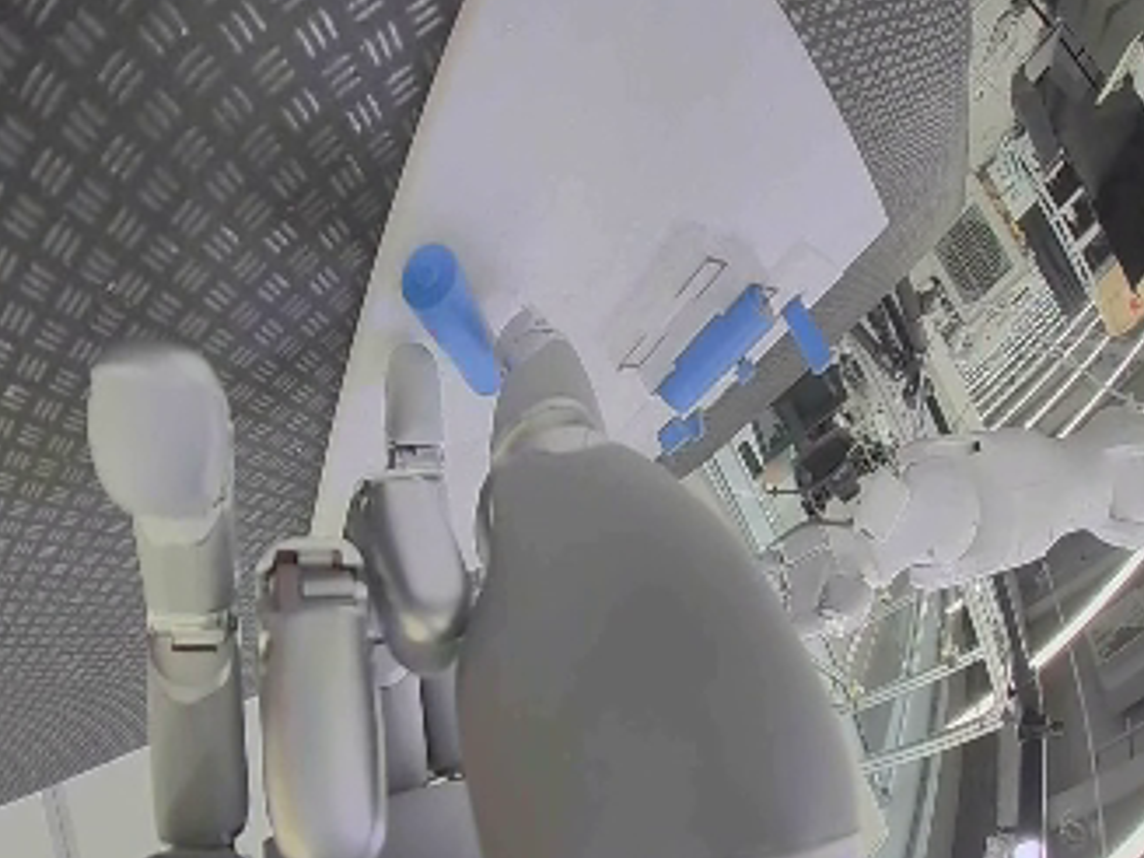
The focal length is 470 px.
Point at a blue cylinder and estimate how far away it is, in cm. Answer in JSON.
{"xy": [746, 320], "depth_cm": 17.9}
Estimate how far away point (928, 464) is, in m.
0.309
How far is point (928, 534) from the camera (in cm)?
30.1
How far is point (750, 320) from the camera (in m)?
0.178
